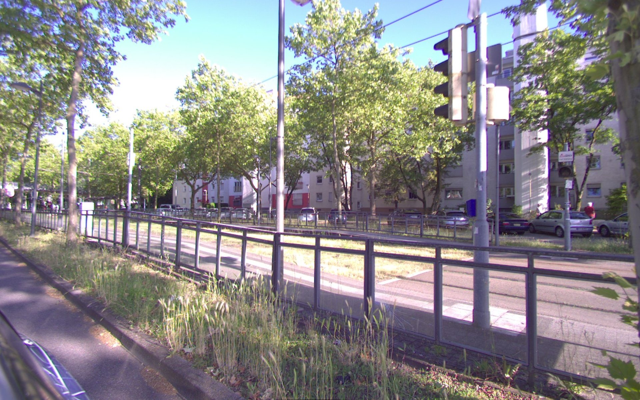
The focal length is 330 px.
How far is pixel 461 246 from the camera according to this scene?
11.8 meters

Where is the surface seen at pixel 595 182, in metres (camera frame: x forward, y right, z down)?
(33.60, 28.34, -1.64)

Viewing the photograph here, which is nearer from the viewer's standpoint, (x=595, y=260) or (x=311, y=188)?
(x=595, y=260)

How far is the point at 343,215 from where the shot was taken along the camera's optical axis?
17.3 meters

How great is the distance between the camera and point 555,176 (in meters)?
35.6

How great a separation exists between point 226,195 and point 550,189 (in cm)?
5438

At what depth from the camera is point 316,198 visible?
55.0m

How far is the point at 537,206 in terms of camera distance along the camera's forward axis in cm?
3314

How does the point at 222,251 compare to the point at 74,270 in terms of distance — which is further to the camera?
the point at 222,251

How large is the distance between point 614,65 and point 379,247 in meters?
10.4

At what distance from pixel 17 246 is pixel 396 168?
2964cm

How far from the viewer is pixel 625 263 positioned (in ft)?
27.9

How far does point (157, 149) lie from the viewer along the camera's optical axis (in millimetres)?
35775

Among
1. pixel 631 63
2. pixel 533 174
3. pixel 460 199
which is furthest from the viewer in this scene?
pixel 460 199

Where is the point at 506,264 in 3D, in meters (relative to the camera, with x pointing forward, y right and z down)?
(8.30, 4.79, 1.60)

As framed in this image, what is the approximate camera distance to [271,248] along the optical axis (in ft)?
37.0

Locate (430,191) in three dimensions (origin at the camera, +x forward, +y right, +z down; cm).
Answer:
(4363, 1511, -93)

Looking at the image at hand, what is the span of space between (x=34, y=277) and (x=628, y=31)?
932cm

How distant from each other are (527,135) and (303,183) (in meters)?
33.1

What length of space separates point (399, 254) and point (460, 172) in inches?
1413

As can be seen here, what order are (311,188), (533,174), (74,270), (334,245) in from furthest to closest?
(311,188) → (533,174) → (334,245) → (74,270)

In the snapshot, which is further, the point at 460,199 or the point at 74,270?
the point at 460,199

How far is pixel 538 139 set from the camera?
3103 cm
